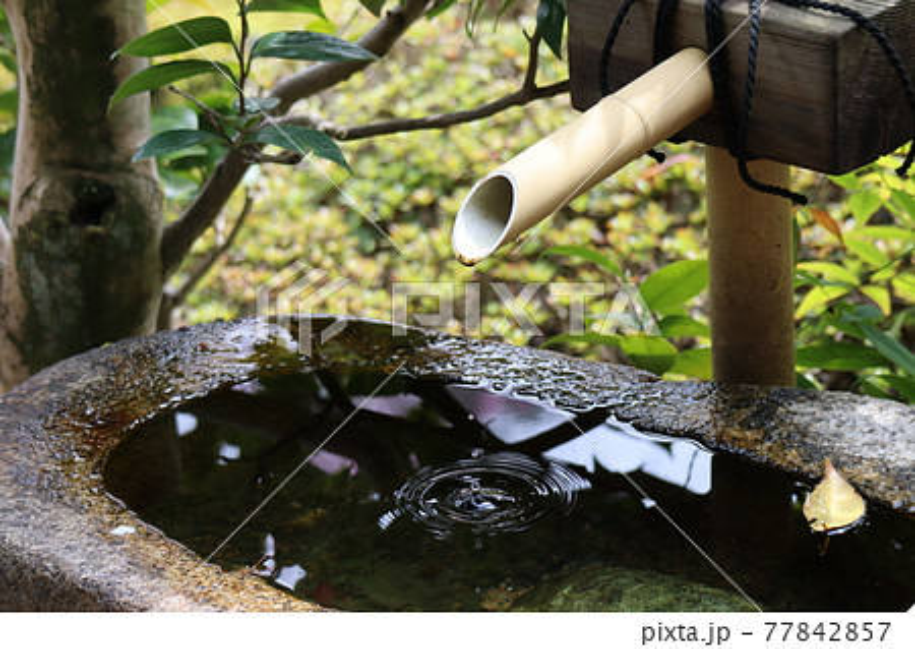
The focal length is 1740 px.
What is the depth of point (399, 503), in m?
1.20
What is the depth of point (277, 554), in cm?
114.2
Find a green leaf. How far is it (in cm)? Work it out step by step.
Position in the image: (310, 47)
Opposite edges: (255, 43), (377, 57)
Span in the image = √((377 - 255)² + (57 - 43)²) = 123 px
Actual span ≈ 9.0 cm
Distance = focal length × actual span / span in the image = 1740 × 9.0 / 123 = 127.3 cm
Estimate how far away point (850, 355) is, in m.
1.50
